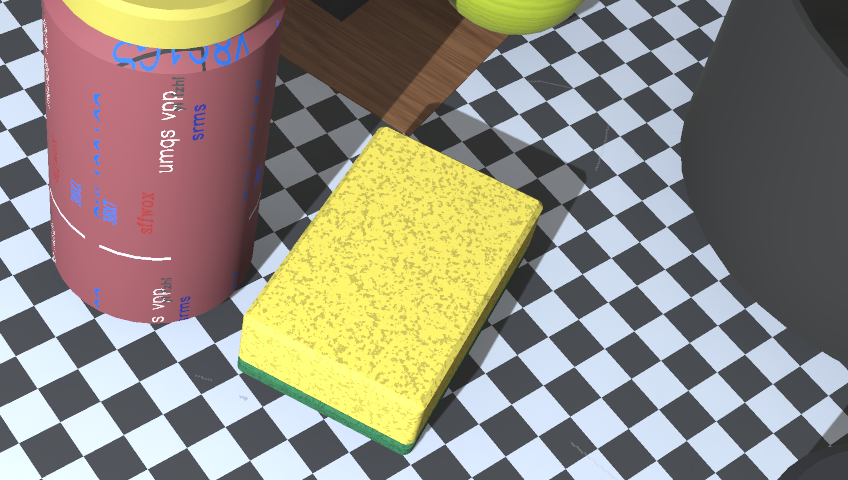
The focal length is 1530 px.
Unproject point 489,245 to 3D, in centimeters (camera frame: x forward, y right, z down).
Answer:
(53.1, 2.3, 0.2)

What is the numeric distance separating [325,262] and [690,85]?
205 mm

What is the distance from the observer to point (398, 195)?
53.7 centimetres

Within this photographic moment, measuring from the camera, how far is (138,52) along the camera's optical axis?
420 millimetres

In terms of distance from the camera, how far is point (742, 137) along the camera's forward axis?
55.2 centimetres

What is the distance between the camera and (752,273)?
1.873 feet

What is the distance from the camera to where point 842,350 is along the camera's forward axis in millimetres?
561

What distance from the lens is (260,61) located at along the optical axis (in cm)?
44.0

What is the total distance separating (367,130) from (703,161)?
0.130m

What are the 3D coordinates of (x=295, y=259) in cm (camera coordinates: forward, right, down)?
(51.3, -4.3, 0.7)

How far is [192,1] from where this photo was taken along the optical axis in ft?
1.351

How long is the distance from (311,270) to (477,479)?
89 mm

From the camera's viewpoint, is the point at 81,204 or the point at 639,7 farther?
the point at 639,7

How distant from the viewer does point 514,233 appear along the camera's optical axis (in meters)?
0.536

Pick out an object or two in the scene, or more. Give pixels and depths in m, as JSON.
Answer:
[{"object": "sponge", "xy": [388, 289], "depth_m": 0.512}]

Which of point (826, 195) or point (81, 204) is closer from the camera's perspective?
point (81, 204)

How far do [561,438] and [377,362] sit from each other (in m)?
0.075
